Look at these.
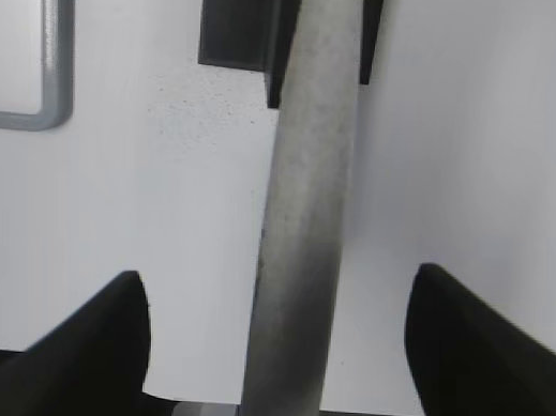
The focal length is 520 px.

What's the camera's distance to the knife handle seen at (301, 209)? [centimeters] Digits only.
11.0
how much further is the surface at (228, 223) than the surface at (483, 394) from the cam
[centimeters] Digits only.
17.7
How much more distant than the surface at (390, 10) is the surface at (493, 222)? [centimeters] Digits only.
3.5
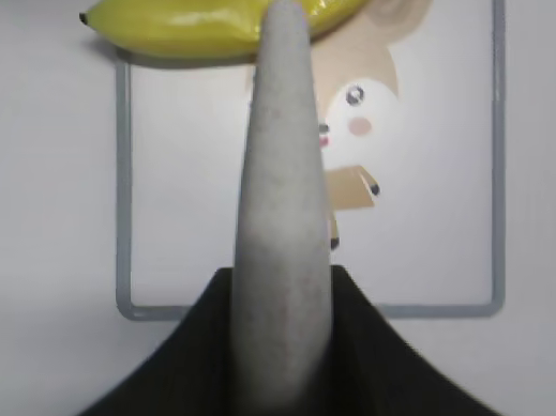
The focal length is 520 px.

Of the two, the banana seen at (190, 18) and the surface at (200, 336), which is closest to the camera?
surface at (200, 336)
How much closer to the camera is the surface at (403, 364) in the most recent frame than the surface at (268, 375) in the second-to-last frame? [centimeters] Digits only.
4.0
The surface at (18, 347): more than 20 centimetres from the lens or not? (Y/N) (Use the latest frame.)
Y
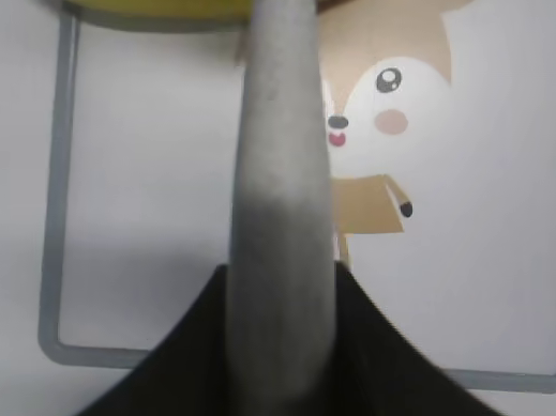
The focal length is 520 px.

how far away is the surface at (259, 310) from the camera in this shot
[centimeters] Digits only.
9.2
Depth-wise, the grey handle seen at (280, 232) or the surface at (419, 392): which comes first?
surface at (419, 392)
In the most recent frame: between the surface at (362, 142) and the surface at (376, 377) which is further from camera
surface at (362, 142)
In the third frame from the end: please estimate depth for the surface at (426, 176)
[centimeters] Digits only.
25.8
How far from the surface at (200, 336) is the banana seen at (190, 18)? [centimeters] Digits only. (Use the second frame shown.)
20.9
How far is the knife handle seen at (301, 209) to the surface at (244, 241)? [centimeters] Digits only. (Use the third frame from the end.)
15.9
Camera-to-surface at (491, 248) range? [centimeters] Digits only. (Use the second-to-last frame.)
30.3
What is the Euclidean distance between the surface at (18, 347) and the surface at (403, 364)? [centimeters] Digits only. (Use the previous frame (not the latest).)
27.0
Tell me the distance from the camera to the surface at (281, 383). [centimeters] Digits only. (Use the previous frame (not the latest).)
8.9
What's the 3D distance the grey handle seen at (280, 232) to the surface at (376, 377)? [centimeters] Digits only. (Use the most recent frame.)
3.0
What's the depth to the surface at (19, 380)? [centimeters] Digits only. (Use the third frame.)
22.2
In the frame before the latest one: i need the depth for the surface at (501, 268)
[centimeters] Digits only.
30.4
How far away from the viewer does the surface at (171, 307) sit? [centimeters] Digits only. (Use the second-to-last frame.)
29.1
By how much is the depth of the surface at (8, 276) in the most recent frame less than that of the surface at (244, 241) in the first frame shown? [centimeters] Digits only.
4.6
